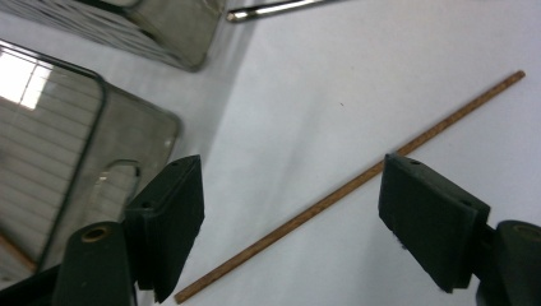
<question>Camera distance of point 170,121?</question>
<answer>Roughly 0.175 m</answer>
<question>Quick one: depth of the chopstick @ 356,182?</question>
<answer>Roughly 0.169 m</answer>
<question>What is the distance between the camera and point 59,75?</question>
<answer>Roughly 0.206 m</answer>
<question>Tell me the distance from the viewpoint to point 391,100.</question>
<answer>Roughly 0.172 m</answer>
